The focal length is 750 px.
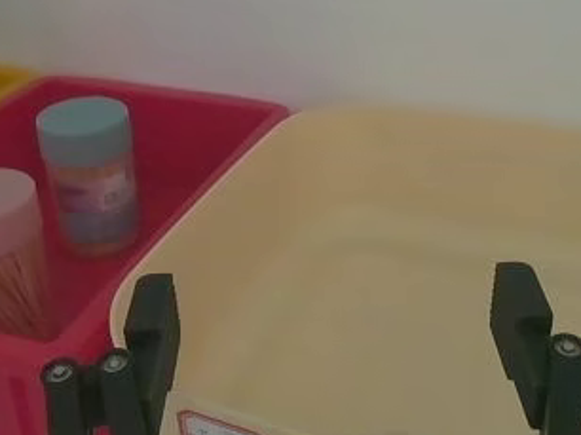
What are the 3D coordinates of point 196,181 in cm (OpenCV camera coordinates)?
(-5.9, -2.3, 47.4)

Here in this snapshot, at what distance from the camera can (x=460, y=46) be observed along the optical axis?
0.394 metres

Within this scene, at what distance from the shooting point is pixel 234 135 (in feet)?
1.475

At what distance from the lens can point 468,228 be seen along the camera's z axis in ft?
1.405

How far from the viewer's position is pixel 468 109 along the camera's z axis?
412mm

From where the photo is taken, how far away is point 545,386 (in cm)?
14.6

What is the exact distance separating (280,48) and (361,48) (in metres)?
0.050

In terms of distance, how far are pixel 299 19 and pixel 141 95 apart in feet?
0.371

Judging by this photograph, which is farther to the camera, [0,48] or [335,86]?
[0,48]

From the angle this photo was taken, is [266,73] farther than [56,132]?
Yes

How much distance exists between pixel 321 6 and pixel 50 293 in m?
0.208

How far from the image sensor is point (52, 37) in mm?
492

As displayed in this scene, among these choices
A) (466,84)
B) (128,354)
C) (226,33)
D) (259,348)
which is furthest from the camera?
(226,33)

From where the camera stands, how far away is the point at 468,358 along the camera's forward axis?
14.16 inches

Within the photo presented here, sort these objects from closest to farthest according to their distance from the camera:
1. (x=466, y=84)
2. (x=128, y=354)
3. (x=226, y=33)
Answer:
1. (x=128, y=354)
2. (x=466, y=84)
3. (x=226, y=33)

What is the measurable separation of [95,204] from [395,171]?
0.169 m

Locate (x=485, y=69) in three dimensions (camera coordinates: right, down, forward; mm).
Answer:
(105, -80, 396)

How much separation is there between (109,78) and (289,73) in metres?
0.130

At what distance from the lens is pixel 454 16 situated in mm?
385

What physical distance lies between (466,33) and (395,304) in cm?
14.7

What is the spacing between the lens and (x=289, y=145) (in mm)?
415

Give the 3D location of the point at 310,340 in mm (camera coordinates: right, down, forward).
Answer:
(10, 60, 372)

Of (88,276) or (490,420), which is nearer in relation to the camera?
(490,420)
